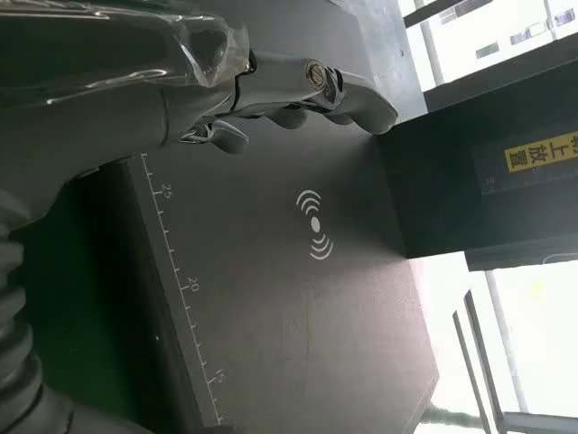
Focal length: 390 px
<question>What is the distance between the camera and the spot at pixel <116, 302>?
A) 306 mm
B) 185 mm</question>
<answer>B</answer>
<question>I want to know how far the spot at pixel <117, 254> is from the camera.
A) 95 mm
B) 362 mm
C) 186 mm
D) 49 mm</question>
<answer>C</answer>
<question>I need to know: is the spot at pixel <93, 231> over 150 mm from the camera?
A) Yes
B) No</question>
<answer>A</answer>
